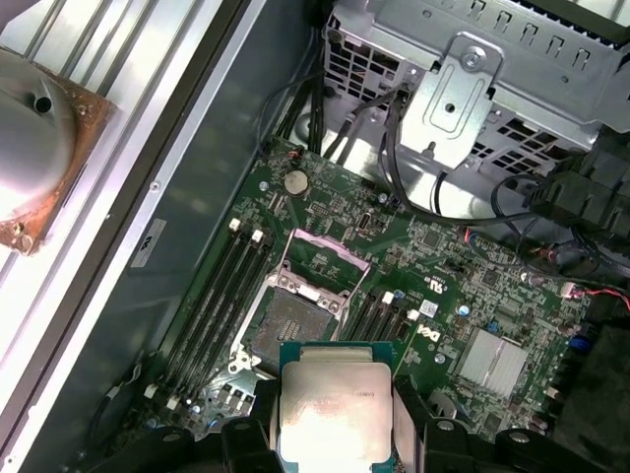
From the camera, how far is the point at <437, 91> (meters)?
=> 0.254 meters.
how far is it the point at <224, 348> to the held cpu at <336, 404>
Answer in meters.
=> 0.193 meters.
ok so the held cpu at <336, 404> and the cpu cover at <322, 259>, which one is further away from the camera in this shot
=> The cpu cover.
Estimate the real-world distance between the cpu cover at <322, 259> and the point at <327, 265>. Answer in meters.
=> 0.006 meters.
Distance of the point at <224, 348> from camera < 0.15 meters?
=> No.
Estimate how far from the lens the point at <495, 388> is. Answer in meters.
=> 0.311 meters.
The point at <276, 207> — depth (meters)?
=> 0.330 meters.
